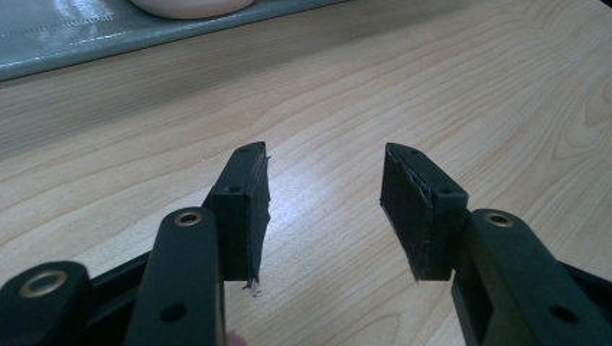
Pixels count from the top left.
Work out how far the point at (533, 195) is from the camera's viewpoint.
=> 8.0 in
The point at (208, 250) vs the point at (422, 104), which is nearer the lens?
=> The point at (208, 250)
I'd like to know which is nearer the camera: the point at (511, 201) or the point at (293, 284).
=> The point at (293, 284)
Estimate depth: the point at (420, 326).
=> 5.6 in
The point at (142, 137) — depth?
=> 6.1 in
